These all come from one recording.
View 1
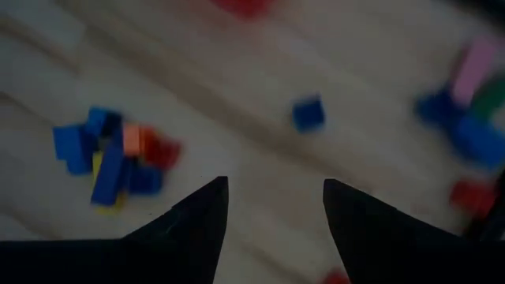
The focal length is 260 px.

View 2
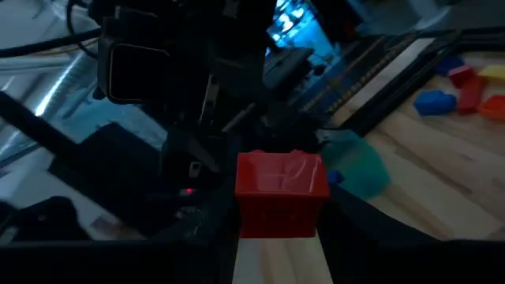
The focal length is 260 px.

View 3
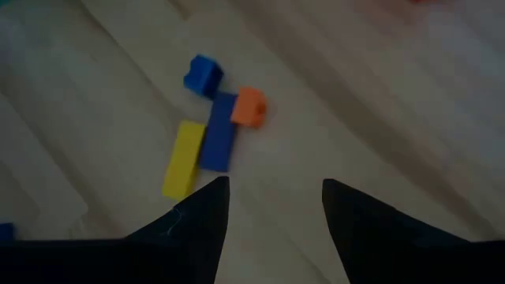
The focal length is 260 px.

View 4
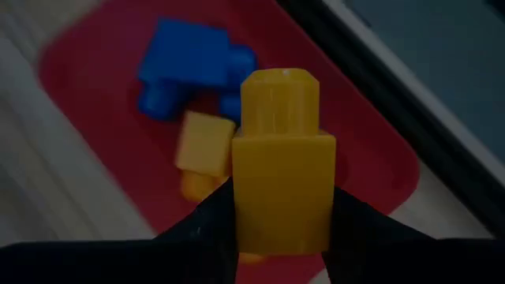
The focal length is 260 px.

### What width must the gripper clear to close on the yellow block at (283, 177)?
About 3.2 centimetres

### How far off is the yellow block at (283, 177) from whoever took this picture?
About 8.0 centimetres

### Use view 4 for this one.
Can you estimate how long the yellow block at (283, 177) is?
About 6.1 centimetres

